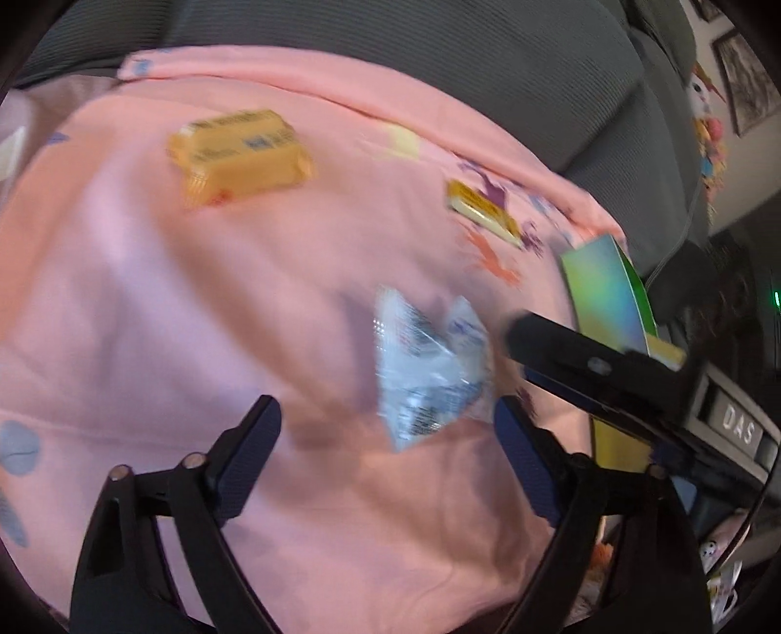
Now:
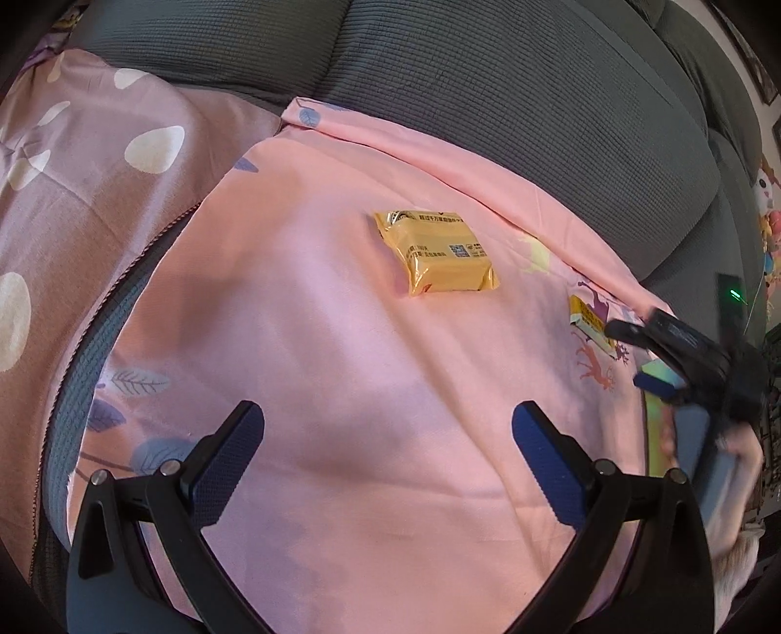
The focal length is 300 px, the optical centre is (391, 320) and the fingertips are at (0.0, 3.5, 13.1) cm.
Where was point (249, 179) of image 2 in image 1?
[61, 150]
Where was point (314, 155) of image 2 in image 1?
[133, 103]
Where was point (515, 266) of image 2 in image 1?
[365, 155]
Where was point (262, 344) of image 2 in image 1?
[60, 310]
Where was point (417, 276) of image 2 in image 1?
[198, 183]
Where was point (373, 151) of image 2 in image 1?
[201, 79]
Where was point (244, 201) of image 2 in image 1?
[54, 173]
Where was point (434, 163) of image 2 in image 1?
[269, 71]
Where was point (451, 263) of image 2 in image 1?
[243, 158]
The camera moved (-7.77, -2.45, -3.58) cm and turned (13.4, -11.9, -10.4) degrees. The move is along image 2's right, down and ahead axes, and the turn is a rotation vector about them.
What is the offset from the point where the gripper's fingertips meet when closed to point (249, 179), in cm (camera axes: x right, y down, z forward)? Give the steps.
In image 1: (61, 150)
Lens distortion: too large to triangulate
Depth ≈ 17.6 cm
Right of the camera ≈ -9.9 cm
Down from the camera ≈ -9.8 cm
From the fingertips = (right, down, depth) − fingertips = (-9.9, -9.8, 17.6) − (0.0, 3.5, 13.1) = (-9.9, -13.3, 4.5) cm
Between the fingers? no
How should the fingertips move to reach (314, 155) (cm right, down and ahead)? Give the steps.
In image 1: (133, 103)
Lens distortion: too large to triangulate
Depth ≈ 22.4 cm
Right of the camera ≈ -6.6 cm
Down from the camera ≈ -14.1 cm
From the fingertips = (right, down, depth) − fingertips = (-6.6, -14.1, 22.4) − (0.0, 3.5, 13.1) = (-6.6, -17.6, 9.3) cm
Between the fingers? no
